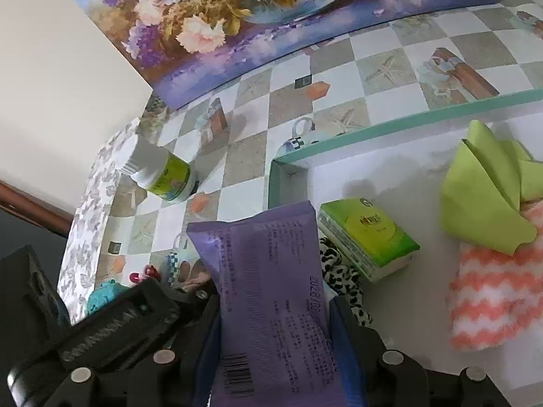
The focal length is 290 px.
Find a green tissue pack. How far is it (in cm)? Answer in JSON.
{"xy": [368, 239], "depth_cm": 17.8}
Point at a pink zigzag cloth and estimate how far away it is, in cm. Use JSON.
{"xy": [518, 285], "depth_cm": 11.2}
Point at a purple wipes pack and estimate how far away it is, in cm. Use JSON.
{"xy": [270, 309], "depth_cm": 10.5}
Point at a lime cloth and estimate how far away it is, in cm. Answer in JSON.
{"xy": [494, 196], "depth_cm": 14.6}
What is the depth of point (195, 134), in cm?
42.2
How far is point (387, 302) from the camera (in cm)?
19.4
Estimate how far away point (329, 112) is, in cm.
29.1
